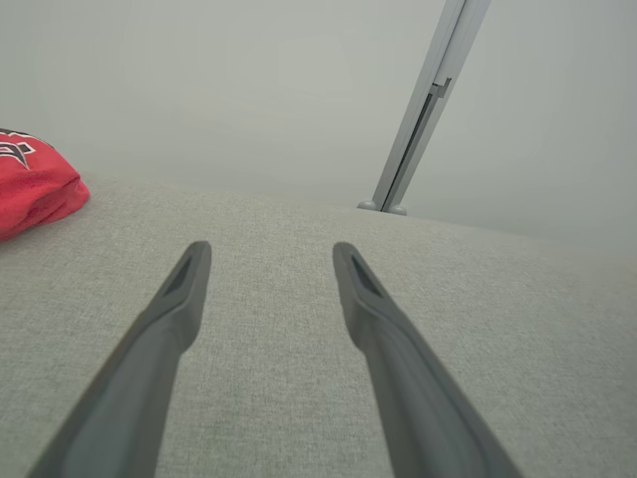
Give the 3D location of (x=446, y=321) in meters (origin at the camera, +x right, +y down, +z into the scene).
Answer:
(0.093, 0.060, 0.249)

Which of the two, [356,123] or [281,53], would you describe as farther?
[356,123]

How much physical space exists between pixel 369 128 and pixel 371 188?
4.95 inches

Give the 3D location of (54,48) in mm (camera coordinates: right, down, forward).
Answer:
(-449, -328, 486)

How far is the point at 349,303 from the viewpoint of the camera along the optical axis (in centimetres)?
8.8

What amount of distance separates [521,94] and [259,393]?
2.246ft

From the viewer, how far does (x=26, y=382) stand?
0.142 metres

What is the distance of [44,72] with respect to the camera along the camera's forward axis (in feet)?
1.652

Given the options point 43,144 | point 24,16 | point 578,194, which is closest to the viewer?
point 43,144

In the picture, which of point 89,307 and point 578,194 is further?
point 578,194

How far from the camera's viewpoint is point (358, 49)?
54.2 centimetres

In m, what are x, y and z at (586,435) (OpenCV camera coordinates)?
(0.155, 0.114, 0.198)

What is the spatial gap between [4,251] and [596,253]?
61.5 centimetres

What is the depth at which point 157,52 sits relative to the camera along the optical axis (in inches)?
20.08

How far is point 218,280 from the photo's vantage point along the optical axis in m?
0.227

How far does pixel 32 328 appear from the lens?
16.4 cm

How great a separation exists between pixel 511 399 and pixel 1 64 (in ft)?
2.748

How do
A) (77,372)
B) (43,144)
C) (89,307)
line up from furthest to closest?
(43,144)
(89,307)
(77,372)

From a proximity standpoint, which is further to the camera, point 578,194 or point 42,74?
point 578,194

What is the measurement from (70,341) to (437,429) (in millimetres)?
191

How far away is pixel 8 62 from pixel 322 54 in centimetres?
55.5

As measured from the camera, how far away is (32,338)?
6.27 inches

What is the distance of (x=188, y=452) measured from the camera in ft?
0.458
